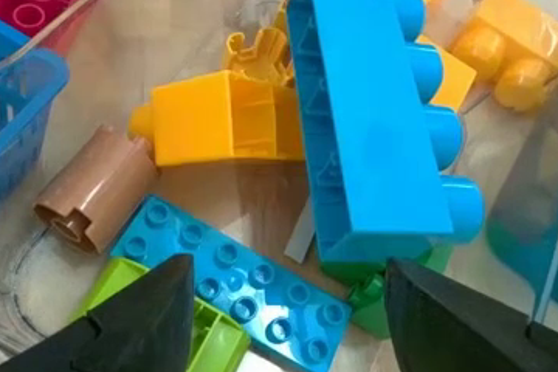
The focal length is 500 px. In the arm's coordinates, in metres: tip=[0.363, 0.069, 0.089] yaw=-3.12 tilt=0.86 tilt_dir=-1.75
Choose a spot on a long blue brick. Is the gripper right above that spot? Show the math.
Long blue brick: at (375, 101)
Where the gripper would land: (223, 345)
Offset right in the image ≈ 0.049 m
Offset up in the image ≈ 0.083 m
Image right, in the arm's axes = (cos(yaw), sin(yaw)) = (cos(-3.12), sin(-3.12)) = (-1.000, -0.022)
Image up, in the arm's axes = (-sin(yaw), cos(yaw)) = (0.022, -1.000)
Move = offset right · image right + offset up · image up = 0.049 · (-1.000, -0.022) + 0.083 · (0.022, -1.000) = (-0.047, -0.084) m
Goal = tip + move = (0.363, 0.069) + (-0.047, -0.084) = (0.316, -0.015) m
Length of the move = √((-0.047)² + (-0.084)²) = 0.096 m
Lined up (within 0.02 m)? 0.096 ≥ 0.02, so no
